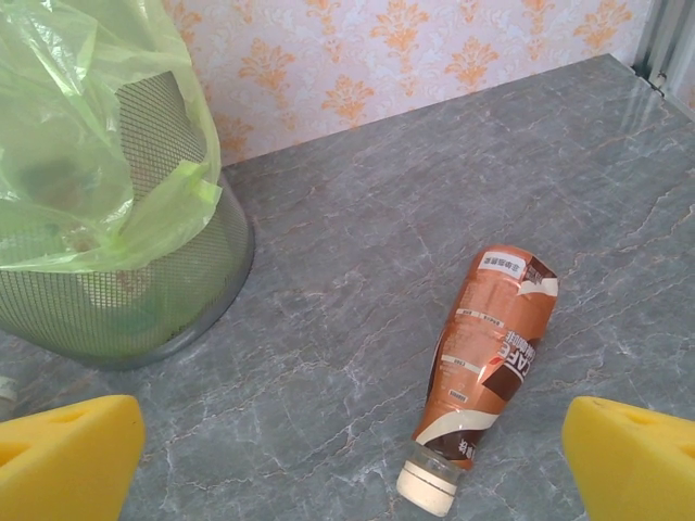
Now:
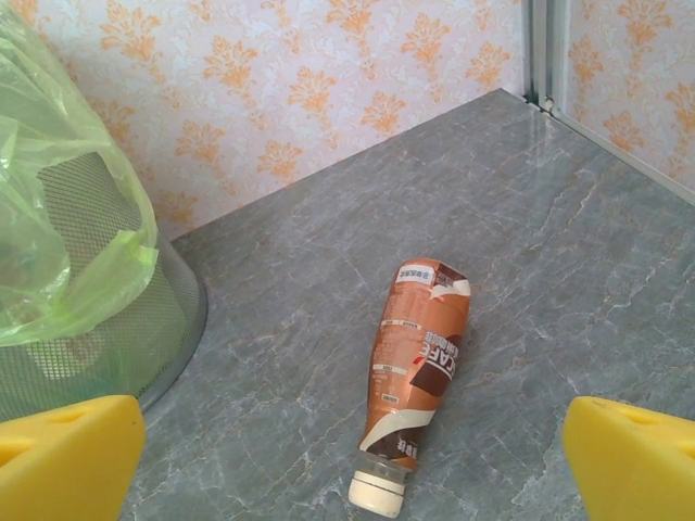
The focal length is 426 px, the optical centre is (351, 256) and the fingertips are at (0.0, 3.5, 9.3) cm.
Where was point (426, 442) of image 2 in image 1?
[481, 442]
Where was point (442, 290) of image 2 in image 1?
[531, 287]
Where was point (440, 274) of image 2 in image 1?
[531, 268]
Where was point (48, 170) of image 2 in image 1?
[127, 88]
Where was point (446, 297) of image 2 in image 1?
[534, 296]
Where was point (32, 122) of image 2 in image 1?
[109, 23]
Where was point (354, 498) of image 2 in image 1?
[404, 491]
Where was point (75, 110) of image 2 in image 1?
[156, 14]
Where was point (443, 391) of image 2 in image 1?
[512, 395]
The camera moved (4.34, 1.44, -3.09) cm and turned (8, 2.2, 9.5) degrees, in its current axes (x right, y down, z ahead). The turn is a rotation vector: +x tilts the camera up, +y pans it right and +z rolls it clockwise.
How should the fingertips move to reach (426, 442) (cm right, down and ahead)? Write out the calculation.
In image 1: (481, 442)
Lens distortion: small
With the camera's turn undone = (481, 442) rotated by (-8, -2.2, -9.5) degrees = (507, 490)
Parallax in x = 507 − 426 = 81 px
Pixels from centre = 507 − 351 = 156 px
Depth = (focal length × move right − pixels from centre × move ahead) ÷ parallax = (426 × 4.34 − 156 × (-3.09)) ÷ 81 = (1848.84 − (-482.04)) ÷ 81 = 2330.88 ÷ 81 = 28.8 cm
Right of the camera = (x − centre x) × depth ÷ focal length = (426 − 351) × 28.8 ÷ 426 = 5.1 cm
Down from the camera = (y − centre y) × depth ÷ focal length = (442 − 256) × 28.8 ÷ 426 = 12.6 cm
Offset = (right, down, depth) − fingertips = (5.1, 12.6, 28.8) − (0.0, 3.5, 9.3) = (5.1, 9.1, 19.5) cm
Would the fingertips close on that exact spot? no
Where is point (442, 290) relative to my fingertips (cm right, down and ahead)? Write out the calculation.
In image 1: (531, 287)
Lens distortion: small
With the camera's turn undone = (531, 287) rotated by (-8, -2.2, -9.5) degrees = (522, 317)
Parallax in x = 522 − 442 = 80 px
Pixels from centre = 522 − 351 = 171 px
Depth = (focal length × move right − pixels from centre × move ahead) ÷ parallax = (426 × 4.34 − 171 × (-3.09)) ÷ 80 = (1848.84 − (-528.39)) ÷ 80 = 2377.23 ÷ 80 = 29.7 cm
Right of the camera = (x − centre x) × depth ÷ focal length = (442 − 351) × 29.7 ÷ 426 = 6.3 cm
Down from the camera = (y − centre y) × depth ÷ focal length = (290 − 256) × 29.7 ÷ 426 = 2.4 cm
Offset = (right, down, depth) − fingertips = (6.3, 2.4, 29.7) − (0.0, 3.5, 9.3) = (6.3, -1.1, 20.4) cm
Would the fingertips close on that exact spot? no
